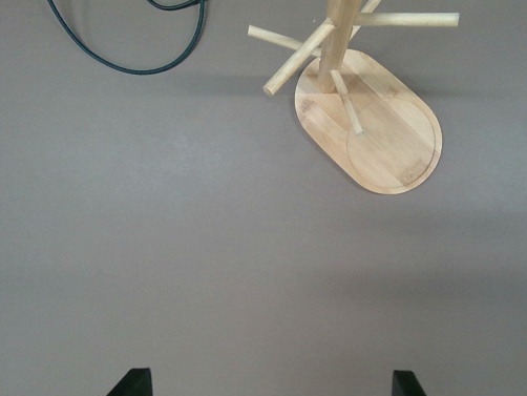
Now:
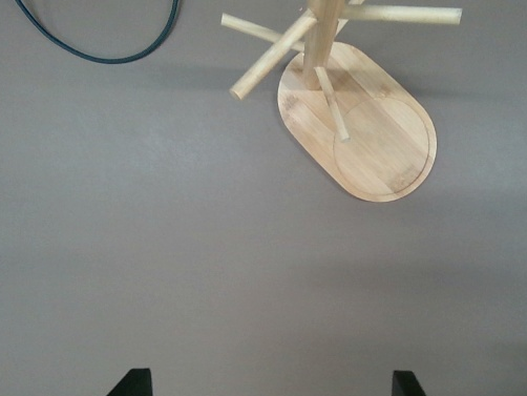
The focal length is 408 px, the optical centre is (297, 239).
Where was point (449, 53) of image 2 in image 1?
[451, 56]
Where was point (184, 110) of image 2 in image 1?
[209, 115]
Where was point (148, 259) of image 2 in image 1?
[177, 253]
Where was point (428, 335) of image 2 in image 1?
[440, 319]
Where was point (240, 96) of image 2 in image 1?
[272, 91]
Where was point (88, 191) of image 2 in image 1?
[122, 191]
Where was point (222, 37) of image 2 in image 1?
[244, 48]
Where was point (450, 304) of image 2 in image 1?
[460, 289]
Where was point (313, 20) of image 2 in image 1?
[332, 27]
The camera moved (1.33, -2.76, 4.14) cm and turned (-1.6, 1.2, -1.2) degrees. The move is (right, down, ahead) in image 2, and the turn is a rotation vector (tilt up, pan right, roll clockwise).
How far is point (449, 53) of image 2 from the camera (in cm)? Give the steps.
In image 1: (451, 56)
Lens distortion: small
With the camera's turn undone = (451, 56) rotated by (1.6, -1.2, 1.2) degrees = (447, 47)
Parallax in y = 47 - 53 = -6 px, too small to triangulate
Estimated depth ≈ 49.8 cm
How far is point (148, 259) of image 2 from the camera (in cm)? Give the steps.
In image 1: (177, 253)
Lens distortion: small
With the camera's turn undone = (177, 253) rotated by (1.6, -1.2, 1.2) degrees = (168, 239)
Parallax in x = 168 - 148 = 20 px
Pixels from centre = 168 - 297 = -129 px
Depth = (focal length · move right - pixels from centre · move ahead) / parallax = (408 · 1.33 - (-129) · 4.14) / 20 = (542.64 - (-534.06)) / 20 = 1076.7 / 20 = 53.8 cm
